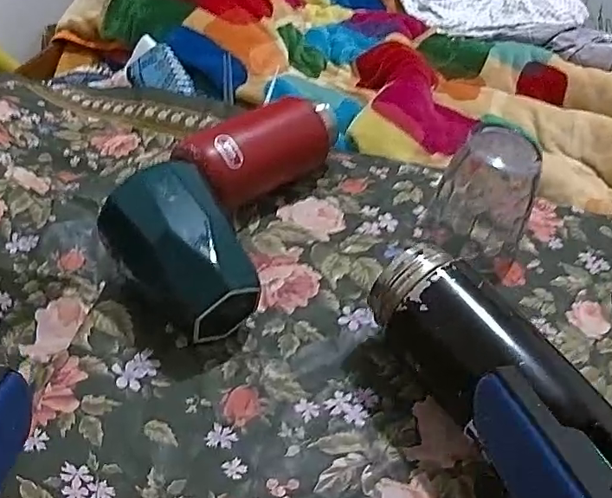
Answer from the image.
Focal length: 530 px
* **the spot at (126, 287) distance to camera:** 12.4 inches
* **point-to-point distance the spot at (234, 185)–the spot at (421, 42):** 25.0 inches
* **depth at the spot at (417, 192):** 16.2 inches
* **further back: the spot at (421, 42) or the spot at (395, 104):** the spot at (421, 42)
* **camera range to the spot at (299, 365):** 11.6 inches
